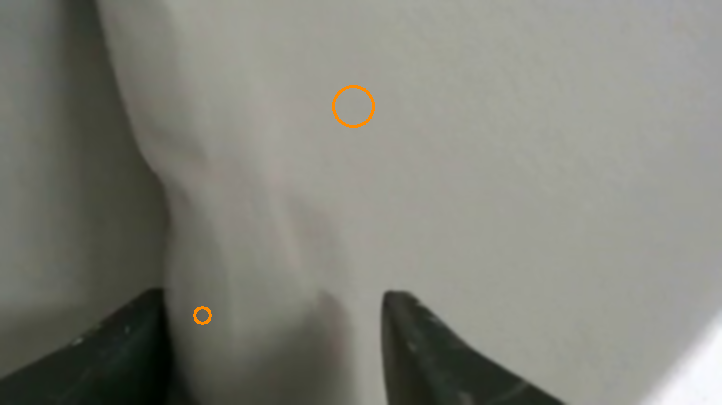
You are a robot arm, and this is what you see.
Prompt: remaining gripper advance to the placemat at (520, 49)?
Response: Roughly 91mm ahead of the tips.

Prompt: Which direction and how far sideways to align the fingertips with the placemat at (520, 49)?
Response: 64mm right to line up with the placemat at (520, 49).

